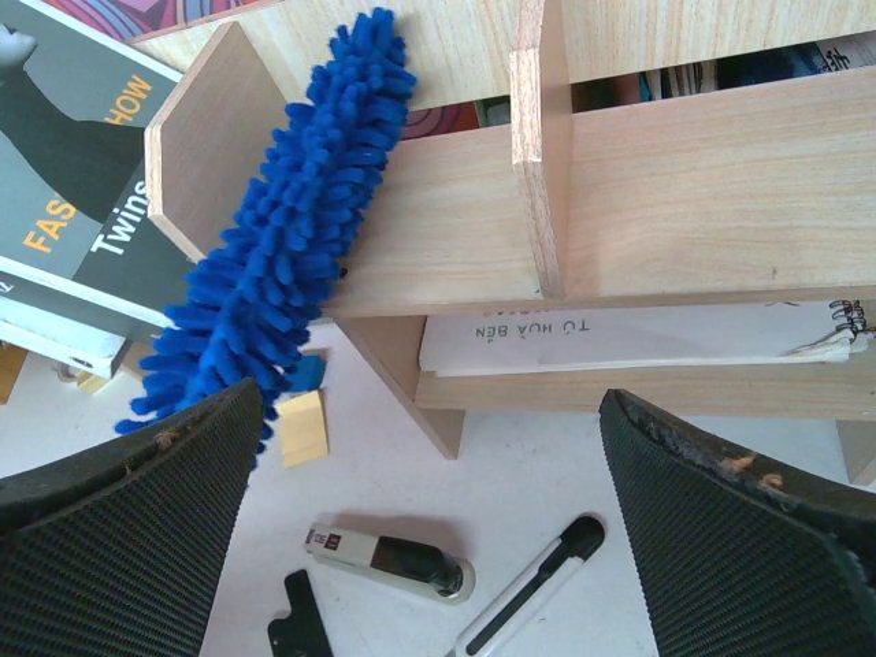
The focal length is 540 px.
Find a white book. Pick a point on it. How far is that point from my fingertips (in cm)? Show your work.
Where the fingertips would meet: pixel (430, 397), depth ≈ 14.9 cm
White book: pixel (749, 334), depth ≈ 34.3 cm
Forward = object depth - fingertip depth = 34.3 - 14.9 = 19.4 cm
Right of the fingertips ≈ 20.1 cm
Down from the fingertips ≈ -1.7 cm
Total distance = √(forward² + right² + down²) = √(19.4² + 20.1² + (-1.7)²) = 28.0 cm
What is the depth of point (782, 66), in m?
0.397
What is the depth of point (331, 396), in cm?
60.2
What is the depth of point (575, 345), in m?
0.384
